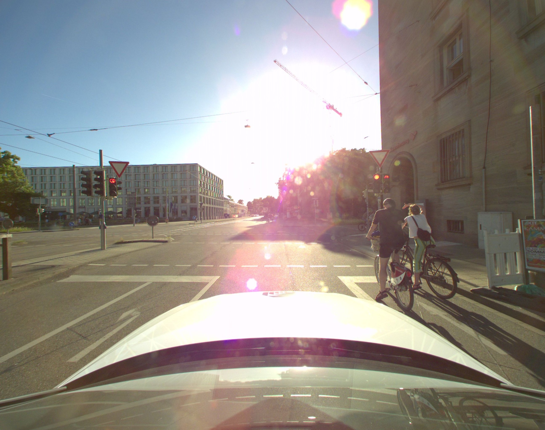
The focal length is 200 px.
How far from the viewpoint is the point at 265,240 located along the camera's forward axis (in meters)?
12.5

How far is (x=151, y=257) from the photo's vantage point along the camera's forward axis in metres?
7.56

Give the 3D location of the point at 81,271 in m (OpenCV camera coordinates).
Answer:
(-5.50, 1.60, 5.76)

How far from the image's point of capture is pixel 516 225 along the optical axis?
365cm

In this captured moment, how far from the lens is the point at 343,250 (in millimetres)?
8832

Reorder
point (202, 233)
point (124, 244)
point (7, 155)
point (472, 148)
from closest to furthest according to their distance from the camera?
point (472, 148) → point (124, 244) → point (202, 233) → point (7, 155)

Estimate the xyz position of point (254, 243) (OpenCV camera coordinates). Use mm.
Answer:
(-1217, 1612, 11257)

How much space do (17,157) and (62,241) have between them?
49.9 metres

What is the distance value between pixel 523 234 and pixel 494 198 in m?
4.70

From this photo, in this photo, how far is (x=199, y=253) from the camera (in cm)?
834

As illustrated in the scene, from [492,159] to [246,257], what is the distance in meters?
9.28

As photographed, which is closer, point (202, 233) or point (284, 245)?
point (284, 245)

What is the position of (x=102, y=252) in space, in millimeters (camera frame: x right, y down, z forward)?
(-7216, 1586, 8484)

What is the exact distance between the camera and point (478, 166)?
297 inches

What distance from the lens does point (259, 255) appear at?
7.86 m

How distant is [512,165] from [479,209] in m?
1.76

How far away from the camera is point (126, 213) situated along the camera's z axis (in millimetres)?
79358

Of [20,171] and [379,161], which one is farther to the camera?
[20,171]

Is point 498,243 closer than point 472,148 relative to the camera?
Yes

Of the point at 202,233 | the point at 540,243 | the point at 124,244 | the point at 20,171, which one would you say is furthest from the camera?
the point at 20,171

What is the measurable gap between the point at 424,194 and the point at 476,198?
2.82 meters

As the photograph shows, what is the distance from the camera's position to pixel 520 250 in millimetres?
3615

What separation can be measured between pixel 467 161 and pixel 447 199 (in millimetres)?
1743
